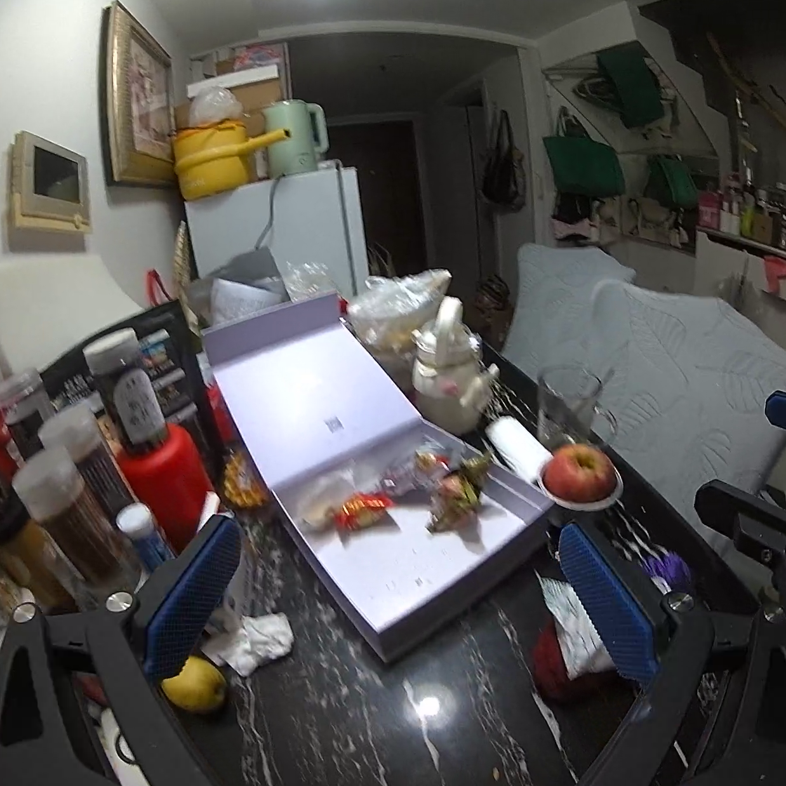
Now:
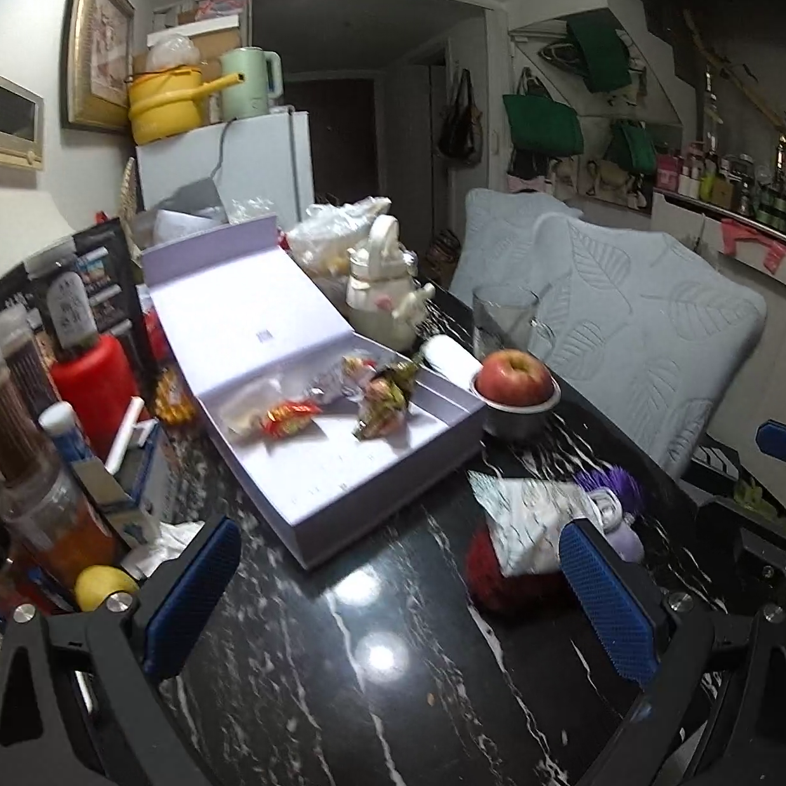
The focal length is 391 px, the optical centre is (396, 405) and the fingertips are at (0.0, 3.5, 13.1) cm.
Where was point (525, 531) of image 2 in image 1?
[590, 638]
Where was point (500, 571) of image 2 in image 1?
[565, 671]
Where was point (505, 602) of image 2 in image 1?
[566, 692]
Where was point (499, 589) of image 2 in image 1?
[563, 683]
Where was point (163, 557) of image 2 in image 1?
[246, 647]
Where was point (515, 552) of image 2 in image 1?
[580, 657]
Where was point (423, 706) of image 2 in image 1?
[488, 780]
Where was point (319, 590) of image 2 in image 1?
[398, 680]
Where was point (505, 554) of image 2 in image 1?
[571, 658]
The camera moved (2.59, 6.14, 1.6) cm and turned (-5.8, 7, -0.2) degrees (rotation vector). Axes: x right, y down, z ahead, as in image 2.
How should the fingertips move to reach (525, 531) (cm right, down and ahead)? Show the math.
Same point in image 1: (590, 638)
Lens distortion: too large to triangulate
Depth by eye ~ 22.7 cm
Right of the camera ~ 8.1 cm
Down from the camera ~ 7.9 cm
Offset = (right, down, depth) - fingertips = (8.1, 7.9, 22.7) - (0.0, 3.5, 13.1) = (8.1, 4.4, 9.6) cm
Would closing now pinch that exact spot? no
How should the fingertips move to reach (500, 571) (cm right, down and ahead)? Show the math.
Same point in image 1: (565, 671)
Lens distortion: too large to triangulate
Depth by eye ~ 23.6 cm
Right of the camera ~ 6.9 cm
Down from the camera ~ 10.9 cm
Offset = (right, down, depth) - fingertips = (6.9, 10.9, 23.6) - (0.0, 3.5, 13.1) = (6.9, 7.4, 10.5) cm
Would closing now pinch that exact spot? no
